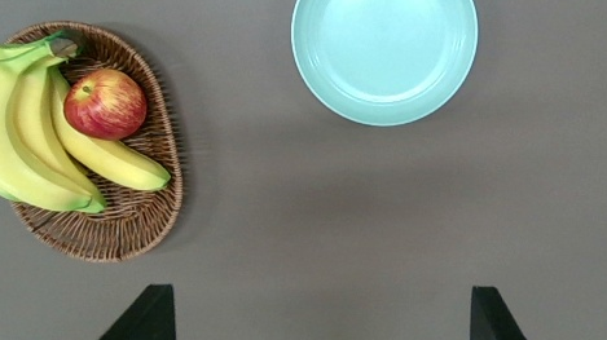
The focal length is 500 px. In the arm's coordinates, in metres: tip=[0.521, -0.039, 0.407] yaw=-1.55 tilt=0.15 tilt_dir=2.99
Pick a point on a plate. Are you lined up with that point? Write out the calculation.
Plate: pixel (385, 31)
Going straight down, the gripper lands at: (355, 78)
Error right in the picture ≈ 0.033 m
Error up in the picture ≈ 0.051 m
Picture right, in the arm's axes = (cos(yaw), sin(yaw)) = (cos(-1.55), sin(-1.55)) = (0.021, -1.000)
Picture up, in the arm's axes = (-sin(yaw), cos(yaw)) = (1.000, 0.021)
Move = error right × picture right + error up × picture up = 0.033 × (0.021, -1.000) + 0.051 × (1.000, 0.021) = (0.052, -0.032) m
New position = tip + move = (0.521, -0.039) + (0.052, -0.032) = (0.573, -0.071) m
Length of the move = √(0.052² + (-0.032)²) = 0.061 m
Lined up (within 0.02 m)? 0.061 ≥ 0.02, so no
